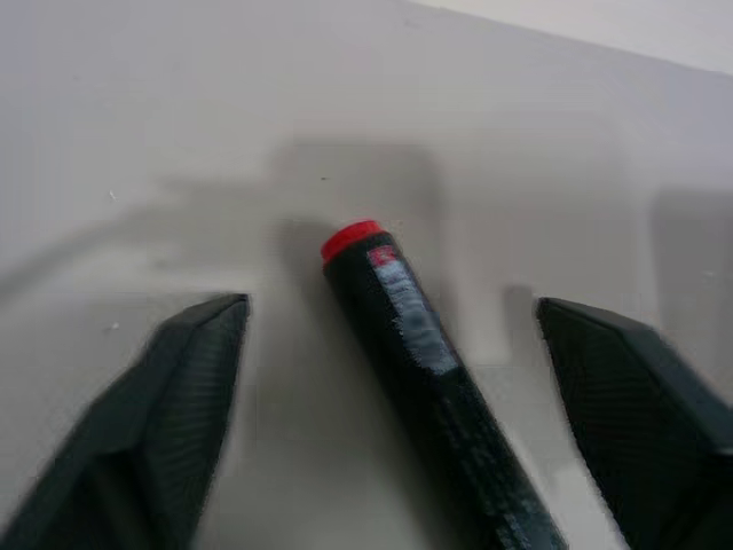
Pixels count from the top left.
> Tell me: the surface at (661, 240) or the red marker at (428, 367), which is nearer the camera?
It's the red marker at (428, 367).
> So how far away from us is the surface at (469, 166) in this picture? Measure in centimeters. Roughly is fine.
About 13 centimeters from the camera.
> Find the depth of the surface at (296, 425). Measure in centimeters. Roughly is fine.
Somewhere near 10 centimeters.
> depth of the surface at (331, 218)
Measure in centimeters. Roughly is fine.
12 centimeters.
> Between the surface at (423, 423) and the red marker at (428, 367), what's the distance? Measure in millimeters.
Straight line: 11 millimeters.
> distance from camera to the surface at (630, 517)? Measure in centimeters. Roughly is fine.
That's 7 centimeters.
